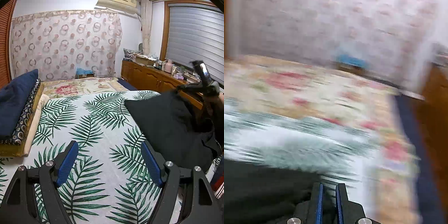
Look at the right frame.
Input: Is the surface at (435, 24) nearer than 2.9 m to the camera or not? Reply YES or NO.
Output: YES
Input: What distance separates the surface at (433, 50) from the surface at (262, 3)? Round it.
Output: The distance from the surface at (433, 50) to the surface at (262, 3) is 2.0 m.
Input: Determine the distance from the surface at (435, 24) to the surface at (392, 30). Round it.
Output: The estimated distance from the surface at (392, 30) to the surface at (435, 24) is 0.5 m.
